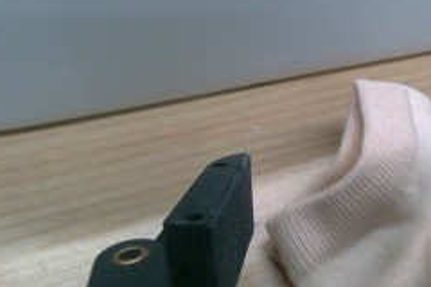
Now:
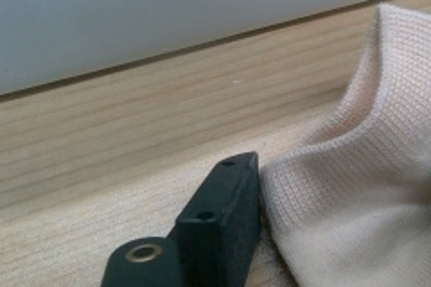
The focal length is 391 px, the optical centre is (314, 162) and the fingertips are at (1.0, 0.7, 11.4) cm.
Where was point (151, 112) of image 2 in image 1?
[177, 150]
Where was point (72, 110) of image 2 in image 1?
[101, 143]
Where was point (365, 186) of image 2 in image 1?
[366, 223]
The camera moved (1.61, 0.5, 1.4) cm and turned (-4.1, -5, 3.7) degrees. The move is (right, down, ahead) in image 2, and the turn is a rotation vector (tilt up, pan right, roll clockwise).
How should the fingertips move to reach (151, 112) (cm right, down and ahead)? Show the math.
Same point in image 1: (177, 150)
Lens distortion: small
Corrected for the turn = (177, 150) rotated by (4.1, 5, -3.7) degrees = (212, 130)
Parallax in x = 212 - 151 = 61 px
Pixels from centre = 212 - 314 = -102 px
Depth = (focal length × move right - pixels from centre × move ahead) / parallax = (391 × 1.61 - (-102) × 1.4) / 61 = (629.51 - (-142.8)) / 61 = 772.31 / 61 = 12.7 cm
Right of the camera = (x - centre x) × depth / focal length = (151 - 314) × 12.7 / 391 = -5.3 cm
Down from the camera = (y - centre y) × depth / focal length = (112 - 162) × 12.7 / 391 = -1.6 cm
From the fingertips = (right, down, depth) - fingertips = (-5.3, -1.6, 12.7) - (1.0, 0.7, 11.4) = (-6.3, -2.3, 1.3) cm
Is that point where the fingertips would close? no
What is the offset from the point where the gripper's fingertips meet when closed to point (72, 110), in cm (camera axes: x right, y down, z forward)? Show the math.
Same point in image 1: (101, 143)
Lens distortion: small
Corrected for the turn = (101, 143) rotated by (4.1, 5, -3.7) degrees = (141, 128)
Parallax in x = 141 - 72 = 69 px
Pixels from centre = 141 - 314 = -173 px
Depth = (focal length × move right - pixels from centre × move ahead) / parallax = (391 × 1.61 - (-173) × 1.4) / 69 = (629.51 - (-242.2)) / 69 = 871.71 / 69 = 12.6 cm
Right of the camera = (x - centre x) × depth / focal length = (72 - 314) × 12.6 / 391 = -7.8 cm
Down from the camera = (y - centre y) × depth / focal length = (110 - 162) × 12.6 / 391 = -1.7 cm
From the fingertips = (right, down, depth) - fingertips = (-7.8, -1.7, 12.6) - (1.0, 0.7, 11.4) = (-8.8, -2.4, 1.2) cm
Is that point where the fingertips would close? no
